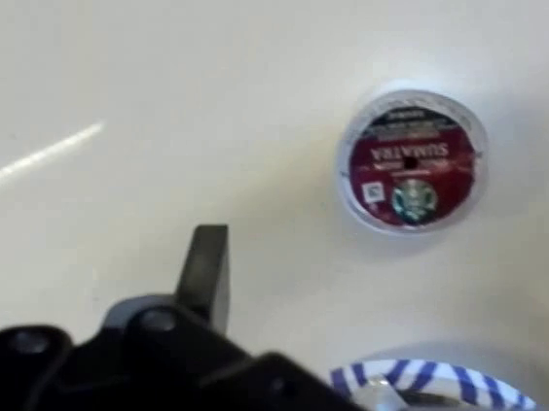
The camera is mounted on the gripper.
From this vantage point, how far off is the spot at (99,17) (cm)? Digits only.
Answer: 25.5
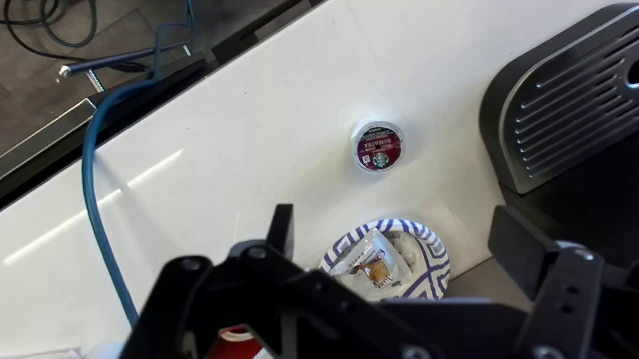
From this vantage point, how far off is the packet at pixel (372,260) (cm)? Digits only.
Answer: 38.6
